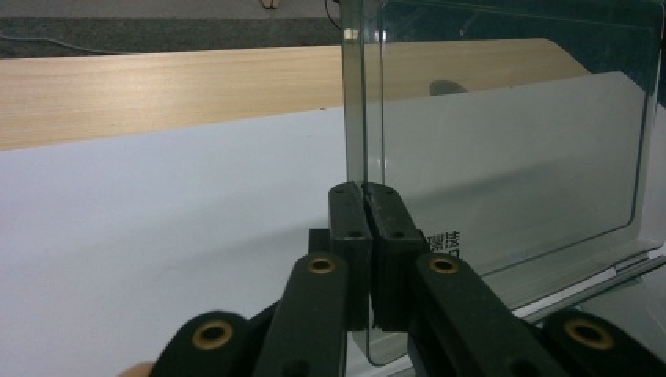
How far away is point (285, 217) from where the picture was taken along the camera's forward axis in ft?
0.612

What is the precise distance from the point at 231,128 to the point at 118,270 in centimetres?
10.2

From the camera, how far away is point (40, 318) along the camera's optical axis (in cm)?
13.3

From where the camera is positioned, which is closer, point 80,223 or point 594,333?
point 594,333

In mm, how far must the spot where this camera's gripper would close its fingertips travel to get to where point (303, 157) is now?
107

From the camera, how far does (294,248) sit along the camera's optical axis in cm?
17.7

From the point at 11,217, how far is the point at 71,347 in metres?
0.068

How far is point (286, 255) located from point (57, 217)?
107 mm

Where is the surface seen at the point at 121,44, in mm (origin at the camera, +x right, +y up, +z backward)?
(-720, 492, -1154)

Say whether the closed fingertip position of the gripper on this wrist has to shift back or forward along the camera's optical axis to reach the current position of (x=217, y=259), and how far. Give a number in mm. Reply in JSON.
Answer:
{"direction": "forward", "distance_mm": 50}

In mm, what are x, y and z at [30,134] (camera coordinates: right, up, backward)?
(-177, 32, -198)

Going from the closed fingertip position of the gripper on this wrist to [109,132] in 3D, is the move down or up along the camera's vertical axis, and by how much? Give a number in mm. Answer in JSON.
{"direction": "up", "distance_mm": 43}

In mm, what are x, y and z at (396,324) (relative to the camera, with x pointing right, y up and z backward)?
(15, -32, -81)

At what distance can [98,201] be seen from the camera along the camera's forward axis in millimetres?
165

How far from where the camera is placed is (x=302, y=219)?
188 mm

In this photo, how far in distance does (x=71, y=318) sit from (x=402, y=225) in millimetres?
139

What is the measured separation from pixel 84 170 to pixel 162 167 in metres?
0.036

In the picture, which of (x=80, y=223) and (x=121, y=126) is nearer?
(x=80, y=223)

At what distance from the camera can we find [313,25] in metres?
1.521

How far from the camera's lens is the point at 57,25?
3.689 feet

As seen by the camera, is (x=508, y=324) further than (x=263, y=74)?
No

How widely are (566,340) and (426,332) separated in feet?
0.079

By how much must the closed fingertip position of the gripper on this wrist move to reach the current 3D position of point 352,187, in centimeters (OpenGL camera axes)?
(-0.2, 0.8, -1.2)

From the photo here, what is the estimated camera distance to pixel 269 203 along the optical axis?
0.189m

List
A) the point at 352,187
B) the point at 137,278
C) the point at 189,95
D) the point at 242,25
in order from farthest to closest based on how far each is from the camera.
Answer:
the point at 242,25, the point at 189,95, the point at 137,278, the point at 352,187

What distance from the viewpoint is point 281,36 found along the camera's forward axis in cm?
141.9

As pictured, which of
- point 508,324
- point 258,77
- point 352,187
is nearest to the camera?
point 508,324
